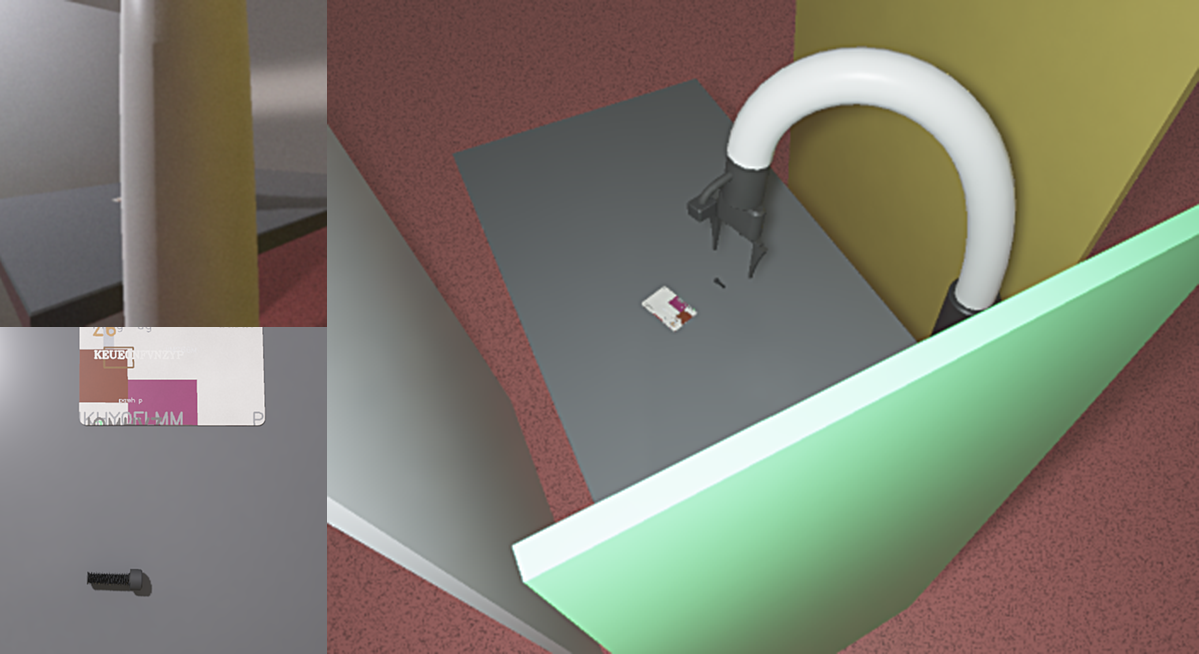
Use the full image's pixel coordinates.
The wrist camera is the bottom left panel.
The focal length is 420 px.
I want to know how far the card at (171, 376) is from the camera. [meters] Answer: 0.198 m
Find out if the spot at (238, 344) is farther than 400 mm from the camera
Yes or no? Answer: no
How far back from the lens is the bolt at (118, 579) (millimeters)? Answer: 183 mm
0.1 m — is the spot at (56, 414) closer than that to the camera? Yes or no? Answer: no
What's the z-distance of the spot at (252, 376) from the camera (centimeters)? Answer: 20.3 cm
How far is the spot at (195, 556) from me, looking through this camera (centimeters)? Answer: 19.5 cm
